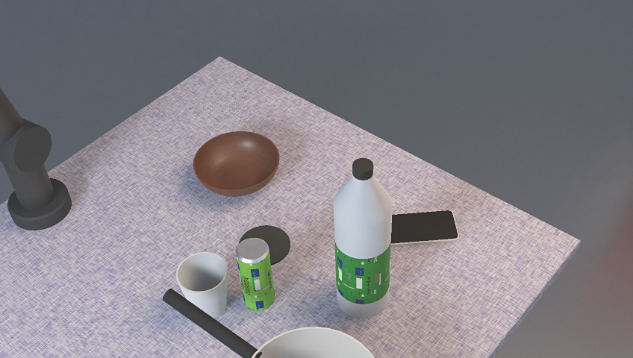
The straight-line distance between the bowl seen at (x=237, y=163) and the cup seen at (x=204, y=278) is 1 foot.
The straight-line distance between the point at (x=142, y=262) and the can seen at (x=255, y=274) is 1 foot.
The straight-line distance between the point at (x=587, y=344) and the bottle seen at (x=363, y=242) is 4 feet.
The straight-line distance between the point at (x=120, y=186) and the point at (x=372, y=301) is 2 feet.
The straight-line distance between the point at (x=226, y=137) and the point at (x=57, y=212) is 1 foot.
